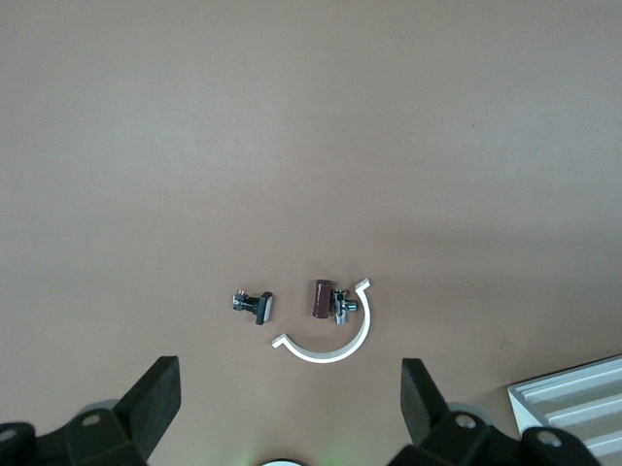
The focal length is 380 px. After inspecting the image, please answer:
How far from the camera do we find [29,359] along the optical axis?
68.3 centimetres

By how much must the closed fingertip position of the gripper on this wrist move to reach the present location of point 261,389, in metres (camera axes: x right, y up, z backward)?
(-0.084, -0.216, -0.518)

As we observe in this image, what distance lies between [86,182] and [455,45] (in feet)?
2.12

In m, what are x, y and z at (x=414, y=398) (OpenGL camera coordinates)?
(0.035, -0.057, -0.131)

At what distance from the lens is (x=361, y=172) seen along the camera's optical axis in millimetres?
621

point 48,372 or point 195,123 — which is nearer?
point 195,123

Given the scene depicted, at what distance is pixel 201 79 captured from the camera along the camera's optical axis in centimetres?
60.4

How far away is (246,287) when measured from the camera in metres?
0.66

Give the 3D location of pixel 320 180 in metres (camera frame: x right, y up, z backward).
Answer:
(0.010, 0.094, -0.624)

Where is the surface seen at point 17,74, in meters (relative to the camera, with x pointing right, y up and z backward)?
(-0.481, 0.265, -0.608)

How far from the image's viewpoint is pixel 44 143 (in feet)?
2.05

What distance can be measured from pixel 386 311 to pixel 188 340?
0.36 m

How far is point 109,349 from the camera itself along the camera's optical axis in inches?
26.66

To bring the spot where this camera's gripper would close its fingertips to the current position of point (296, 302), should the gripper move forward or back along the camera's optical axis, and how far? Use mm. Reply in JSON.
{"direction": "forward", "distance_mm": 492}

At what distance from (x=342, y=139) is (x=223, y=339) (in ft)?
1.32

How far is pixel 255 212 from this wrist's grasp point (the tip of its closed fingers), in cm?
49.0

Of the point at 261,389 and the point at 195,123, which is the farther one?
the point at 261,389

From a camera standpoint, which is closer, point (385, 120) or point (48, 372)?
point (385, 120)

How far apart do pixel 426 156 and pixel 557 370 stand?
45.1cm

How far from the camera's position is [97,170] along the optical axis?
0.63m

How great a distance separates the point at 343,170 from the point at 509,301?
0.37 meters

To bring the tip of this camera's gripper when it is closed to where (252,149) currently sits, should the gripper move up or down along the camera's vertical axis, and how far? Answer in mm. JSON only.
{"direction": "up", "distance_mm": 206}

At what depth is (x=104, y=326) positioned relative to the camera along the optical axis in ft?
2.20

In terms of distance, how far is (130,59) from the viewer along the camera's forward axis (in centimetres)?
60.2
